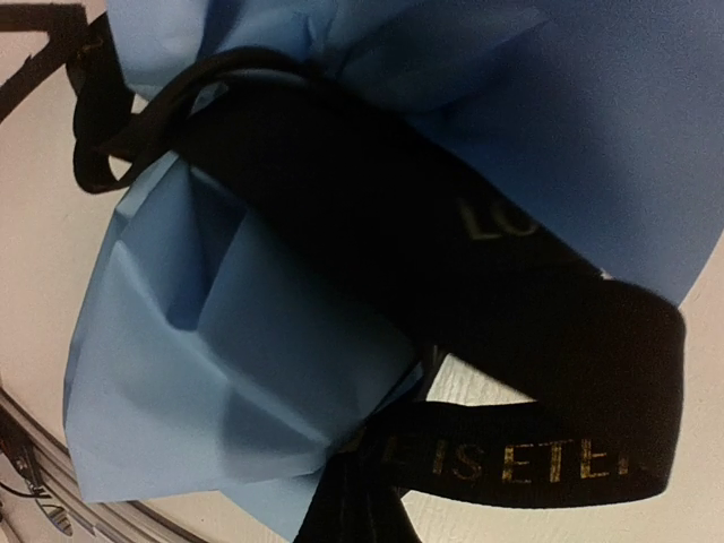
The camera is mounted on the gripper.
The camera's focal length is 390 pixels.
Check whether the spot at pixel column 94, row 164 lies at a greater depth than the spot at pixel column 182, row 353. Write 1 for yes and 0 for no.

1

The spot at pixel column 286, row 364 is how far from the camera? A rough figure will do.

Roughly 8cm

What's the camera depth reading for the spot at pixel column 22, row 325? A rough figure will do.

Roughly 26cm

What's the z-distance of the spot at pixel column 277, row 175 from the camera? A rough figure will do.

Roughly 8cm

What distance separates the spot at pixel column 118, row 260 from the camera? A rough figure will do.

Roughly 8cm

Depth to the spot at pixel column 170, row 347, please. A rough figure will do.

Roughly 8cm

